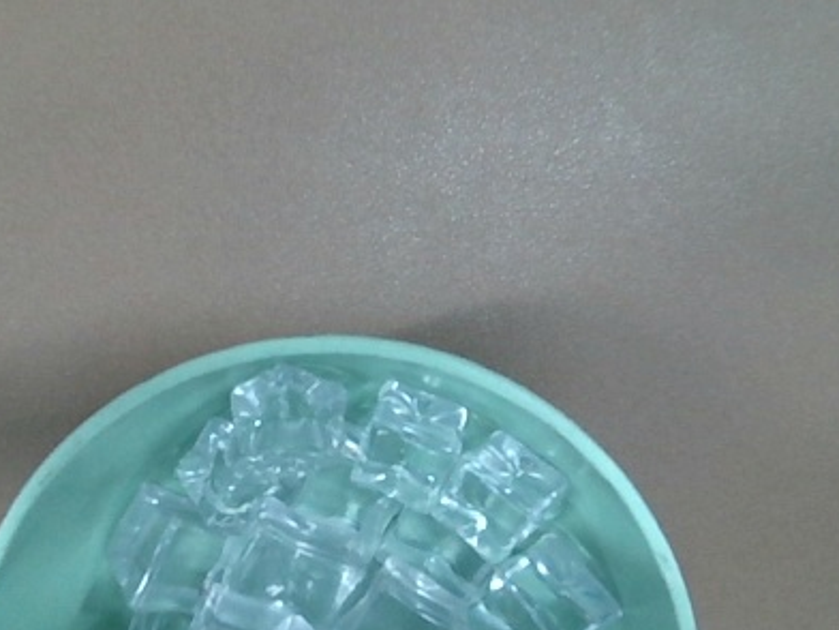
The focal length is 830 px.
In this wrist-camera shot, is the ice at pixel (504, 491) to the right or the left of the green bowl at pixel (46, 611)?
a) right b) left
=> a
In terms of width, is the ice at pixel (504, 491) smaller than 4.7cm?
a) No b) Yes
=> b
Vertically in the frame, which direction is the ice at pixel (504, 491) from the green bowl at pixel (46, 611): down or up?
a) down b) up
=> b
